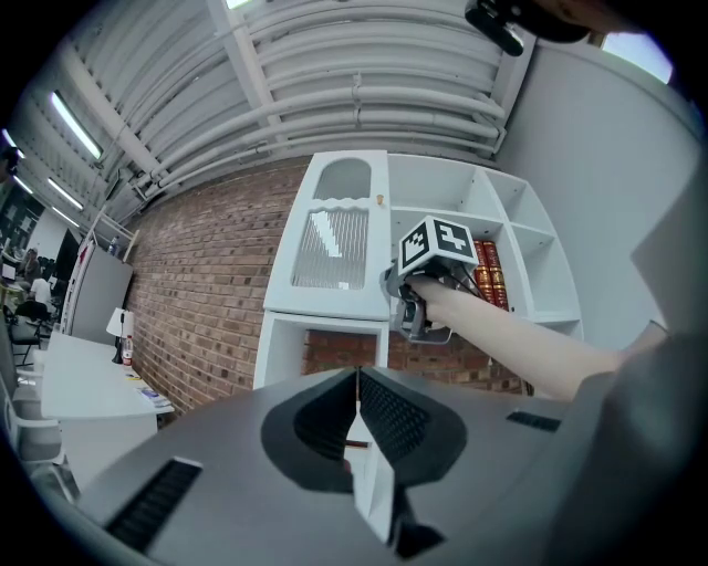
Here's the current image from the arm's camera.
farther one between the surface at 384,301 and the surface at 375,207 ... The surface at 375,207.
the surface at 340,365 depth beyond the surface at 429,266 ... 392 mm.
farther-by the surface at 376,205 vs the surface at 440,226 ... 248 mm.
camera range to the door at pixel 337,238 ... 425 mm.
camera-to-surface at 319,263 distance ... 404 mm.
